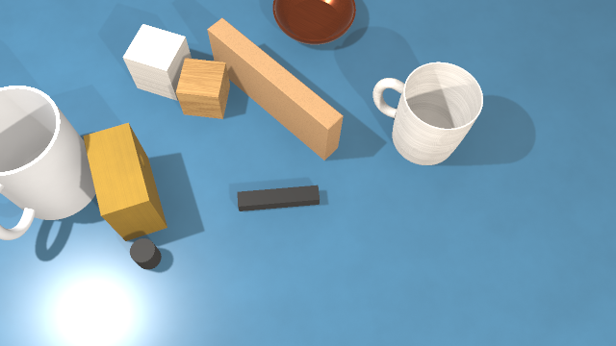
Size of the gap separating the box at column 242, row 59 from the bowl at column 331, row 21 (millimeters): 56
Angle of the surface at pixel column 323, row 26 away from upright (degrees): 90
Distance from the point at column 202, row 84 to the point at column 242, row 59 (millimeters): 49
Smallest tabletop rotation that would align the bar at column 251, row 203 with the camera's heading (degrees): 81
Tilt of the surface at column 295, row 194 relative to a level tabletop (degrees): 0
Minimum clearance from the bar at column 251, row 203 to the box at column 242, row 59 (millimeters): 34
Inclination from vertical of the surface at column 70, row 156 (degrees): 0
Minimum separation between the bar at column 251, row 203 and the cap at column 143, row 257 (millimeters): 84
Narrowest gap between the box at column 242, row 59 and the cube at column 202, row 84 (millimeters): 5
